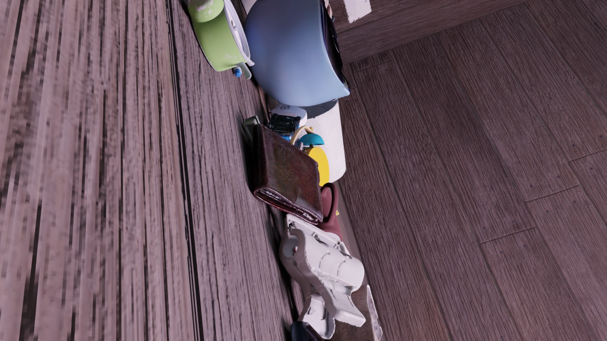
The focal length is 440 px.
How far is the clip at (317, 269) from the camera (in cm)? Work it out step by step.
Endpoints: (291, 214), (327, 339)
Actual span ≈ 16.3 cm
Span in pixels = sqrt((327 - 291)^2 + (339 - 214)^2) = 130 px
Depth = focal length * actual span / span in pixels = 440 * 16.3 / 130 = 55.2 cm
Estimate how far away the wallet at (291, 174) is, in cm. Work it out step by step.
Endpoints: (255, 125), (320, 222)
Actual span ≈ 15.0 cm
Span in pixels = sqrt((320 - 255)^2 + (222 - 125)^2) = 117 px
Depth = focal length * actual span / span in pixels = 440 * 15.0 / 117 = 56.4 cm
